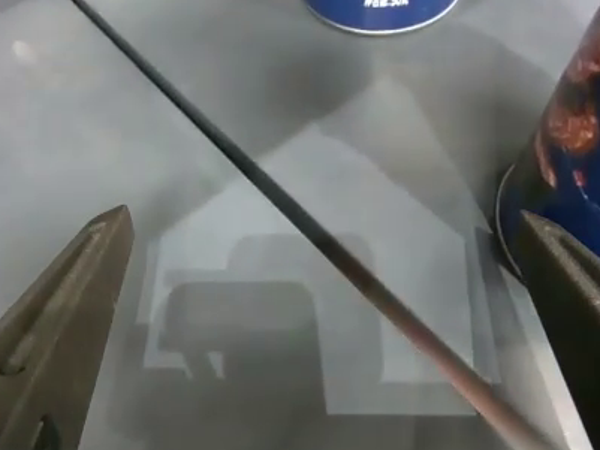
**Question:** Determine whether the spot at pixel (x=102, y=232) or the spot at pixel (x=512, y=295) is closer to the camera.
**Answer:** the spot at pixel (x=102, y=232)

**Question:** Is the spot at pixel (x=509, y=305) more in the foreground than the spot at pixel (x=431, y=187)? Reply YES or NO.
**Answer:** YES

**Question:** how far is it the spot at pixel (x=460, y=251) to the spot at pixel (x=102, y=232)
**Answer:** approx. 101 millimeters

